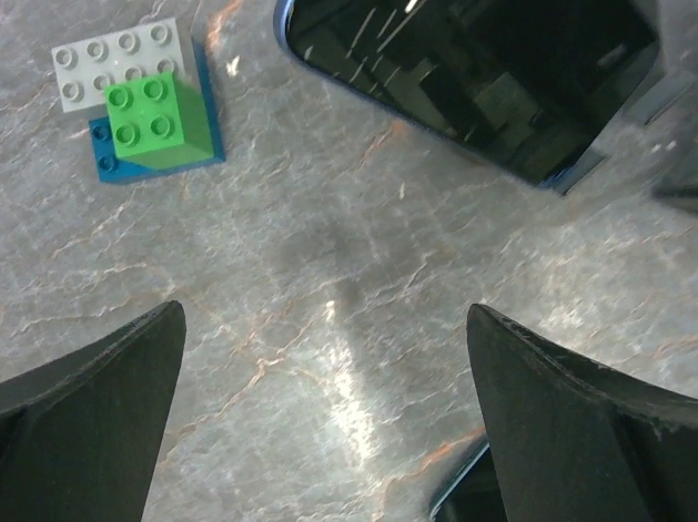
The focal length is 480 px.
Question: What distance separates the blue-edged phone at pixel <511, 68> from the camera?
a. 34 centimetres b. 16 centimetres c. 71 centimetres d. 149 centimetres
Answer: b. 16 centimetres

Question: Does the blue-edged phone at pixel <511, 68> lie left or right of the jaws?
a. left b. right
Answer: b. right

